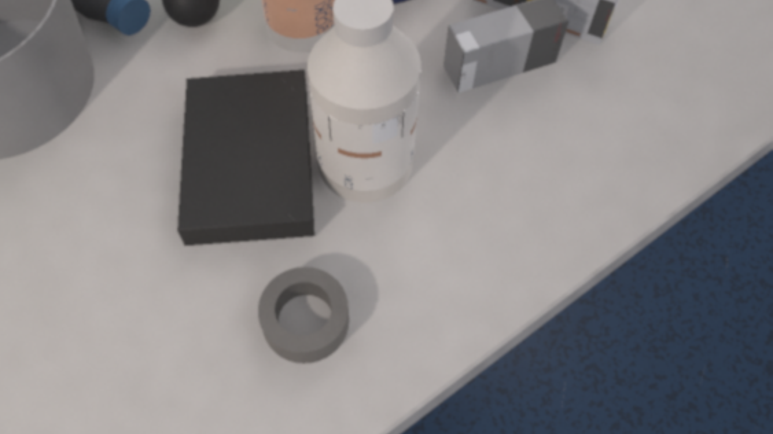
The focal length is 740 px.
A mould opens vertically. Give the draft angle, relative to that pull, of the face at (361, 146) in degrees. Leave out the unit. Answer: 0
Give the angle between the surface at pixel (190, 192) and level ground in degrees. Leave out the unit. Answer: 0
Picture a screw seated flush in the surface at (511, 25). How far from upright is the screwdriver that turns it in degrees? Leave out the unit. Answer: 0
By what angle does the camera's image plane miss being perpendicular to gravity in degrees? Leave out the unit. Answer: 29
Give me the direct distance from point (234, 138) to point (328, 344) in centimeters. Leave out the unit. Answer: 15.0
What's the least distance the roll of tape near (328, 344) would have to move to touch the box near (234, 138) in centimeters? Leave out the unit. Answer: 2.9
